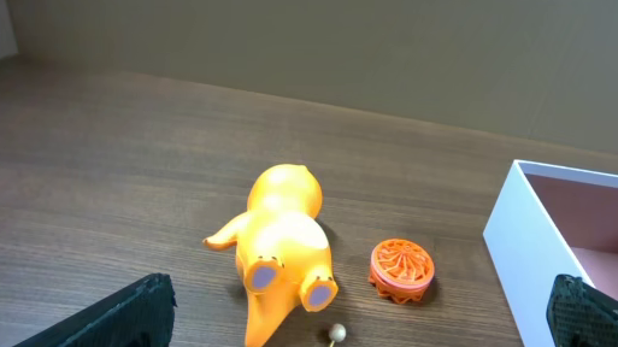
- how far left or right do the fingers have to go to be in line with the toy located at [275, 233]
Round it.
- 2 inches to the left
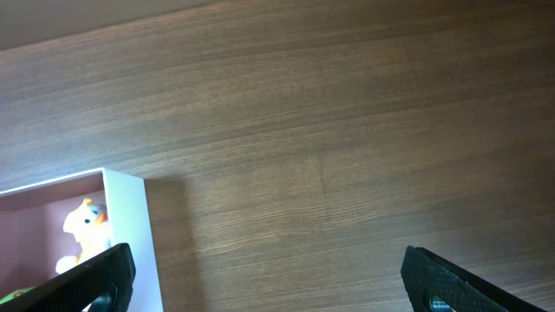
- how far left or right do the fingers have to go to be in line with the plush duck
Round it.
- 9 inches to the left
